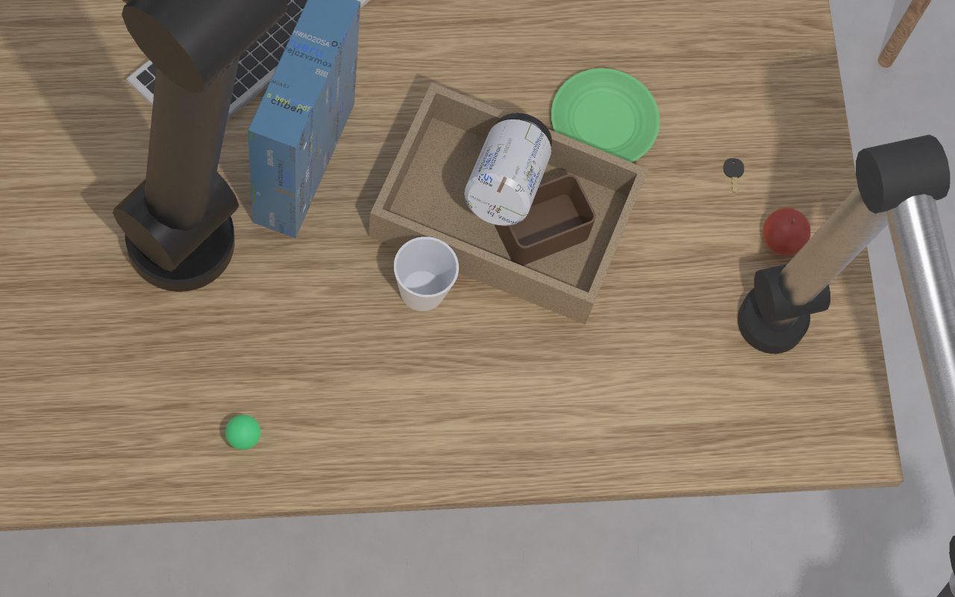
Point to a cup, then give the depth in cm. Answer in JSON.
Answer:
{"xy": [425, 272], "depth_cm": 246.3}

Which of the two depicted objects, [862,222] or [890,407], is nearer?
[862,222]

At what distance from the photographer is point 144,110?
251.4cm

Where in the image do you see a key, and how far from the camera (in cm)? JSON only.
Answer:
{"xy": [733, 171], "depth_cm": 255.3}

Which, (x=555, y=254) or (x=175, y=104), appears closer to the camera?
(x=175, y=104)

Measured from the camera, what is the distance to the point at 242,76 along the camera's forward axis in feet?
8.289

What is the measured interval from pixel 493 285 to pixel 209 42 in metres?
0.799

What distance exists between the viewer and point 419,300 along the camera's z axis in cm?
238.8

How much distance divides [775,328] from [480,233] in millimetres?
395

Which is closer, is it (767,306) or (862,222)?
(862,222)

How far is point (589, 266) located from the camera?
2.486 m

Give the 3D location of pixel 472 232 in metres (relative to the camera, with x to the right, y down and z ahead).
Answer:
(-0.006, -0.085, 2.489)

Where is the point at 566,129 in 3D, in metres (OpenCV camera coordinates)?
(0.117, -0.222, 2.545)

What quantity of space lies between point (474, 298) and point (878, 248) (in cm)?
117.4

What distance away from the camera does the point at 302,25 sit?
2.272m

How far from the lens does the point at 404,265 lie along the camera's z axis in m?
2.425

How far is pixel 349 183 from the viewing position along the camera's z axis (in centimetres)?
250.2

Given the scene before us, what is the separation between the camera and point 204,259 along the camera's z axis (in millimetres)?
2410

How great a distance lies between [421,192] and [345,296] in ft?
0.571
